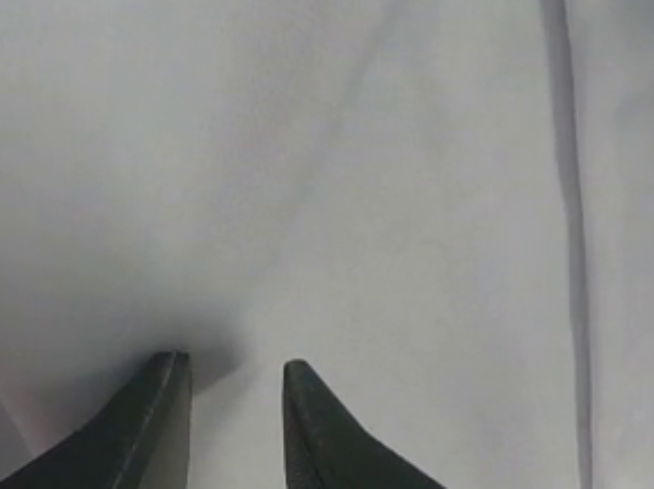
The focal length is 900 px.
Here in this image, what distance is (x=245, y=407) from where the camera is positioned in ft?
0.532

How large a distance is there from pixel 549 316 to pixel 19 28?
143mm

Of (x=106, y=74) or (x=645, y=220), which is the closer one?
(x=106, y=74)

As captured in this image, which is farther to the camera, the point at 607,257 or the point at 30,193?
the point at 607,257

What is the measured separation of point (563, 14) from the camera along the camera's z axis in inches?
7.20

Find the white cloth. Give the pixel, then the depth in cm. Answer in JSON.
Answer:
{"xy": [206, 53], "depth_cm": 13.2}

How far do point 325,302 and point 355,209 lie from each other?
0.060 feet

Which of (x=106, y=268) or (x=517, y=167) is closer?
(x=106, y=268)

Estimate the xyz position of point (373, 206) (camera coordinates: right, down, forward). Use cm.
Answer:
(0.8, -0.7, 16.7)

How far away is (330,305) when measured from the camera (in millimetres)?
168

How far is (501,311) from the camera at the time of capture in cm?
20.2

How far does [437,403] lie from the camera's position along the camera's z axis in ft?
0.651

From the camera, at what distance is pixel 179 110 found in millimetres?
132

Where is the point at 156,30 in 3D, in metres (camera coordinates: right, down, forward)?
(-0.024, -0.030, 0.126)

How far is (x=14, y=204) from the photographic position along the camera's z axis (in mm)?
121

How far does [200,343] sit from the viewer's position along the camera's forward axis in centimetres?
15.0

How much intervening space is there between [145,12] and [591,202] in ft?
0.394

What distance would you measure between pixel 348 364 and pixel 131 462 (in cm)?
8.6
